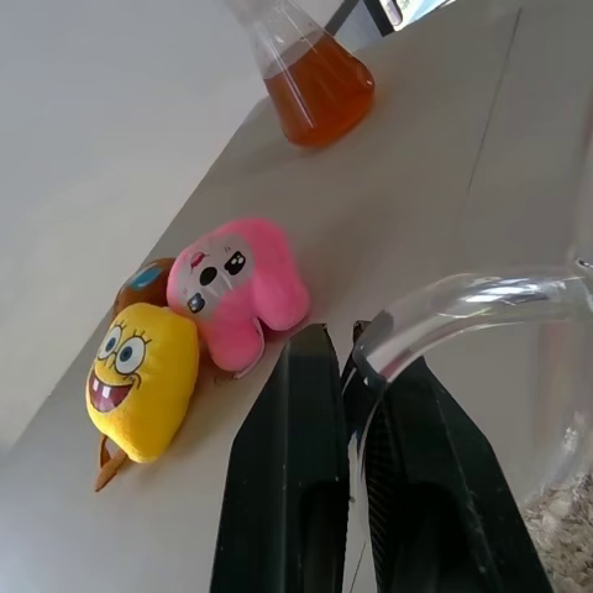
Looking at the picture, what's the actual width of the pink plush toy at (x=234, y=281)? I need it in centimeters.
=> roughly 7.1cm
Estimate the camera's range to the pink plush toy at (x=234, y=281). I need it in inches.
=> roughly 11.4in
